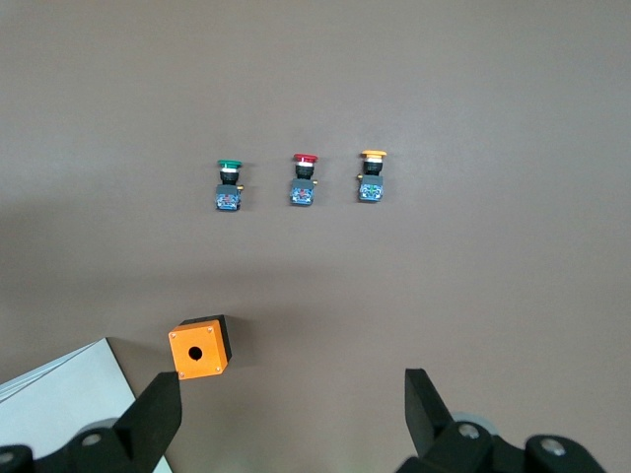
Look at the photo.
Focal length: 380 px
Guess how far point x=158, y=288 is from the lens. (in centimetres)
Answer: 64.4 cm
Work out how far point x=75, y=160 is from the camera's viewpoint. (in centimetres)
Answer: 62.5 cm
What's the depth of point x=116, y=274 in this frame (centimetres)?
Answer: 64.4 cm
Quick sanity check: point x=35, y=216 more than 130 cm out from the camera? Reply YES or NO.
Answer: NO
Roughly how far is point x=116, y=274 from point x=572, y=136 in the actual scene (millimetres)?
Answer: 779 mm
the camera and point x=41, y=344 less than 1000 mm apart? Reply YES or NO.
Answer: YES
